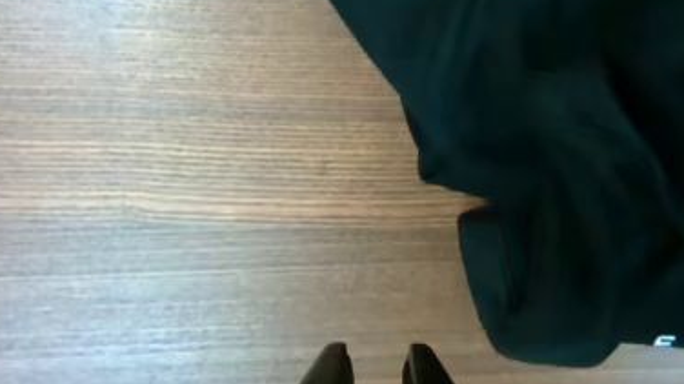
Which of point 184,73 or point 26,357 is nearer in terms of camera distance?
point 184,73

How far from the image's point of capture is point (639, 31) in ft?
0.71

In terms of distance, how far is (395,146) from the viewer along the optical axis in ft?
0.85

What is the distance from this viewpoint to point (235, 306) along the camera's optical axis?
0.29m

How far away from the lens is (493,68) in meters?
0.23

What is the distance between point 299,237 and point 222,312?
5.4 cm

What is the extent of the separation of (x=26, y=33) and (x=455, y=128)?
0.18 m

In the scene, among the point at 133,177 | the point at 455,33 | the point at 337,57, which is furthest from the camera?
the point at 133,177

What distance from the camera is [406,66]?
23.0 cm

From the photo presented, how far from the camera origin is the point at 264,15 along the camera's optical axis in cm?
23.9

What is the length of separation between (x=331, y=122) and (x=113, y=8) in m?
0.10

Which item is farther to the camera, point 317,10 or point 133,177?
point 133,177

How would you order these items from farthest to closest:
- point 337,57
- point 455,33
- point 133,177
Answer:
point 133,177, point 337,57, point 455,33

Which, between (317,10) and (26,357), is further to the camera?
(26,357)

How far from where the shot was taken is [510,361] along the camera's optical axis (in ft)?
0.98

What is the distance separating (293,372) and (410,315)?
66mm

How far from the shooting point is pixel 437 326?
0.29 m

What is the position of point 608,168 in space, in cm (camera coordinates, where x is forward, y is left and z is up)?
(23.1, -10.8, 1.0)

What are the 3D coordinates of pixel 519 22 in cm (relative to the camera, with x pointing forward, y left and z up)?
(22.1, -6.8, 6.5)

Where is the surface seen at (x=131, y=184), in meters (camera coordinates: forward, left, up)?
(0.267, 0.092, 0.004)

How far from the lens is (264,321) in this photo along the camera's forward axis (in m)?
0.29

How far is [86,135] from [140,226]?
0.05 metres

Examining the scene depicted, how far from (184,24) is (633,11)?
17.7 cm
